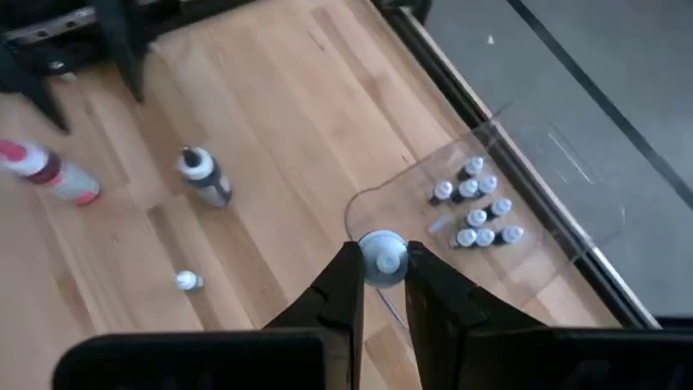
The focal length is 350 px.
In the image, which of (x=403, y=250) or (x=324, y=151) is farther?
(x=324, y=151)

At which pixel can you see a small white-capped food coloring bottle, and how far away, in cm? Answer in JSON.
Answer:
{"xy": [381, 258], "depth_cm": 10.0}

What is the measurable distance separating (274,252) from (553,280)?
0.341m

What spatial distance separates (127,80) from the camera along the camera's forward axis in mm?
255

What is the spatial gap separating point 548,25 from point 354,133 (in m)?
1.735

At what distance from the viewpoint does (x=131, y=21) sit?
263 mm

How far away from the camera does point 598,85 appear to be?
5.303 feet

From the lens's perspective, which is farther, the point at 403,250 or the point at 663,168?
the point at 663,168

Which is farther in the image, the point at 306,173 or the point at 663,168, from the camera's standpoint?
the point at 663,168

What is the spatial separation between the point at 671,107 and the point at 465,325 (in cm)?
219.3

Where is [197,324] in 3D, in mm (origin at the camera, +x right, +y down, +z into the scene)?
(-161, 134, 361)

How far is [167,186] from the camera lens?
401 mm

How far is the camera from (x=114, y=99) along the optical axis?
426 mm

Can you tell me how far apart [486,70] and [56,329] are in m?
1.662

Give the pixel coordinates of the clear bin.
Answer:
(563, 190)

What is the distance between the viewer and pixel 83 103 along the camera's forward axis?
420mm

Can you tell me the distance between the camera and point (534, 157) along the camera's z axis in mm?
478

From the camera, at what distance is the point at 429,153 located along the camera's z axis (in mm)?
459

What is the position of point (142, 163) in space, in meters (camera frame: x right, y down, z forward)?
(-0.247, -0.038, 0.406)
